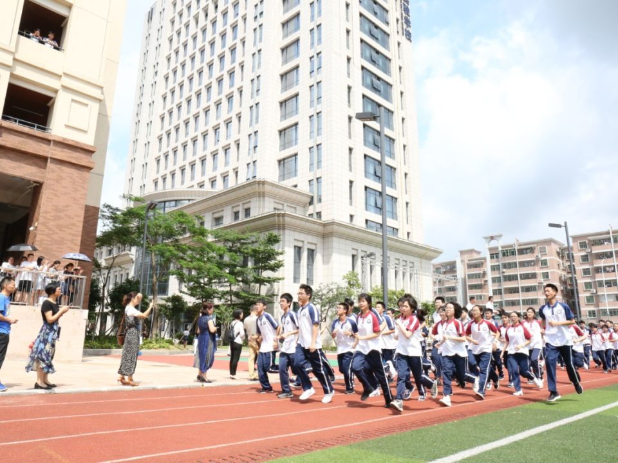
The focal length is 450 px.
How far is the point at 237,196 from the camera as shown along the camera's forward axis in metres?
42.1

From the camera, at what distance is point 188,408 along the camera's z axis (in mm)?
7812

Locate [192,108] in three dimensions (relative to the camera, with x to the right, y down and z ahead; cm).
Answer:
(-1503, -1585, 5721)

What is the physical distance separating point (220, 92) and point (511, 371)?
49683 mm

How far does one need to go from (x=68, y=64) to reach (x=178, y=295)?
2492cm

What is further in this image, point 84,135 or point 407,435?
point 84,135

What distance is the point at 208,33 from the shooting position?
5777 centimetres

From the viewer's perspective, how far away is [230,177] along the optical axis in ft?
162

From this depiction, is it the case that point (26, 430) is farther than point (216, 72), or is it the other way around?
point (216, 72)

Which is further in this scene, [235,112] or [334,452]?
[235,112]

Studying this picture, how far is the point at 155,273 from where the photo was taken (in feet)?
103

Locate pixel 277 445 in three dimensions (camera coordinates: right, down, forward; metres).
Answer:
(-0.38, 2.57, 5.33)

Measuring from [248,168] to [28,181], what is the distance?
2885 centimetres

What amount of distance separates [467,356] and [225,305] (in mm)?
28035

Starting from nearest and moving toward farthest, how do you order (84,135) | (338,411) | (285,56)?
(338,411), (84,135), (285,56)

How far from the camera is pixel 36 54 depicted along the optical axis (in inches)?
729

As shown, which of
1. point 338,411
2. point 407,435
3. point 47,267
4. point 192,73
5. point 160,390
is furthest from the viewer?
point 192,73

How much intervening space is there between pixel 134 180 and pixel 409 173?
1575 inches

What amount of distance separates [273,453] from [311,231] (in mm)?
34449

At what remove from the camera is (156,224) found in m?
31.4

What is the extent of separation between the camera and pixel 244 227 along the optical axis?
3948cm

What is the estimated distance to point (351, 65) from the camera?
45.6 metres

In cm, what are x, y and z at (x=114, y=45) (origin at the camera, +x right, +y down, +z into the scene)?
(-966, -924, 2191)
